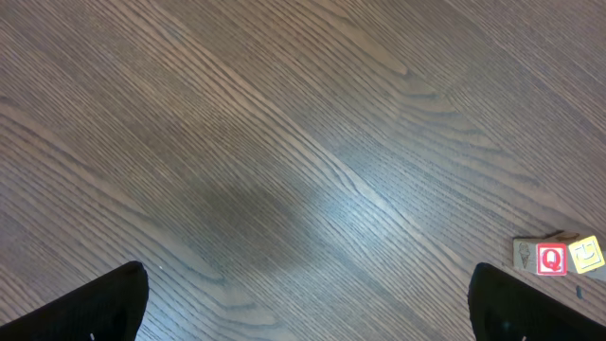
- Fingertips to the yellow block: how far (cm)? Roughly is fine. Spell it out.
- Thirty-four centimetres.
